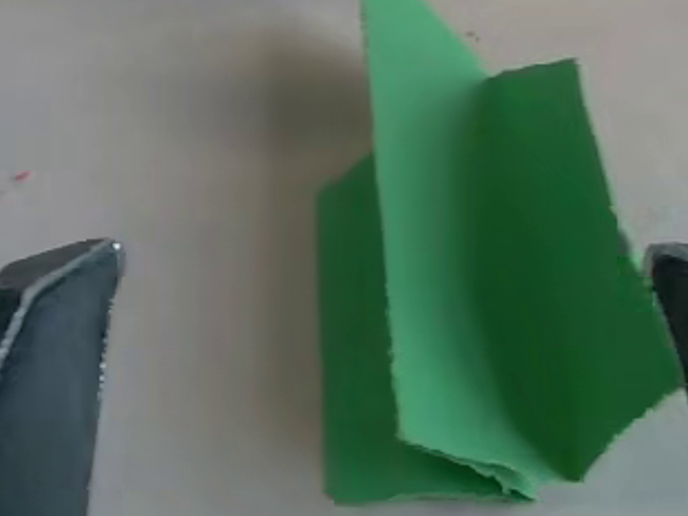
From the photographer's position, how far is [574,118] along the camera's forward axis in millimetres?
156

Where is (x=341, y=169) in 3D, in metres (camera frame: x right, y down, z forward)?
(-0.001, -0.021, 0.201)

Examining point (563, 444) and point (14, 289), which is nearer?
point (14, 289)

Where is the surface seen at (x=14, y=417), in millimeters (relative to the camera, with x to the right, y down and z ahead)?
(-27, 13, 71)

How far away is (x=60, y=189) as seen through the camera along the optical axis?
190mm

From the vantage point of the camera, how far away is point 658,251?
0.104 meters

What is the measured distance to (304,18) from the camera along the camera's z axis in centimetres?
23.4

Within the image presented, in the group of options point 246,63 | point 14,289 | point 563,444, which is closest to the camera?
point 14,289

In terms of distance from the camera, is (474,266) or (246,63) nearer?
(474,266)

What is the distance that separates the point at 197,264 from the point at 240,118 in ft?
0.151

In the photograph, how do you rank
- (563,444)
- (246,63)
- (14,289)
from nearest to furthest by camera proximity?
(14,289), (563,444), (246,63)

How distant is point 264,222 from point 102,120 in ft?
0.163

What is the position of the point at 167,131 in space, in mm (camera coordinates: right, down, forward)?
(-42, -30, 204)

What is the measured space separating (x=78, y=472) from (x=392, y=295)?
6.6cm

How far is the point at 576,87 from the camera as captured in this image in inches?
6.26

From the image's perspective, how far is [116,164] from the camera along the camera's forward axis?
19.6 centimetres

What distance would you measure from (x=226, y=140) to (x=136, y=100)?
0.086 feet

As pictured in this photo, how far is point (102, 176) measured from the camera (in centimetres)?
19.3

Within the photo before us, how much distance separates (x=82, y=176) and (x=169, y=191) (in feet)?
0.066

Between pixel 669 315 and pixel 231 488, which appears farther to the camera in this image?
pixel 231 488

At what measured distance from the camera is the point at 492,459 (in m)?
0.137

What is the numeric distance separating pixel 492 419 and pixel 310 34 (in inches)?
5.04

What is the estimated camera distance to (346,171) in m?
0.200
